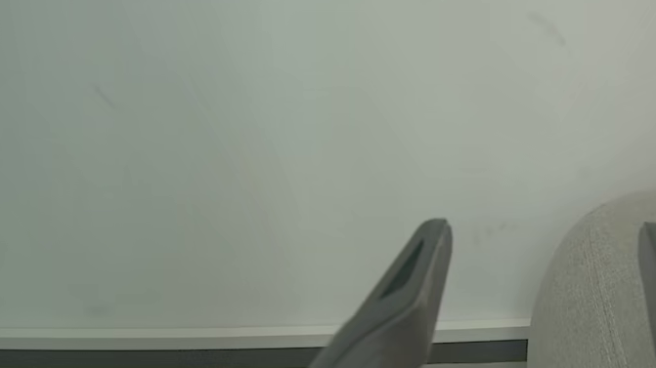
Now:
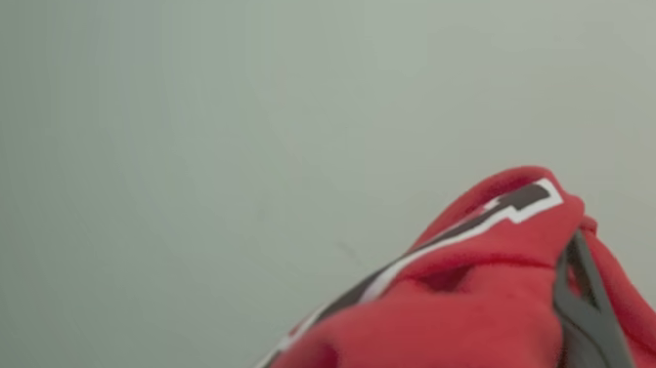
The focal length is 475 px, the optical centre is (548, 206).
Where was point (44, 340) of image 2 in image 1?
[199, 151]
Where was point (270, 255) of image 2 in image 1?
[444, 23]
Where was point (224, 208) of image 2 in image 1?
out of view
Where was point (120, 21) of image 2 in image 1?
out of view
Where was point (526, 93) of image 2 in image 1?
out of view
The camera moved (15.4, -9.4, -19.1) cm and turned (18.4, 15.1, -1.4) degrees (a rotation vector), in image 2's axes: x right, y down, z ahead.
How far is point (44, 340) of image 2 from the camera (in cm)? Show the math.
Match in image 1: (199, 151)
Lens distortion: too large to triangulate
Depth by eye ≈ 54.7 cm
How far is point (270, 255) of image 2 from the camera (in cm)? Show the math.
Match in image 1: (444, 23)
Lens distortion: small
Corrected for the turn = (444, 23) rotated by (-18.4, -15.1, 1.4) degrees = (316, 172)
Disparity in y = 172 − 255 = -83 px
Pixels from centre = 172 − 206 = -34 px
Depth = (focal length × move down − pixels from centre × move ahead) ÷ disparity = (475 × (-9.4) − (-34) × (-19.1)) ÷ (-83) = (-4465 − 649.4) ÷ (-83) = -5114.4 ÷ (-83) = 61.6 cm
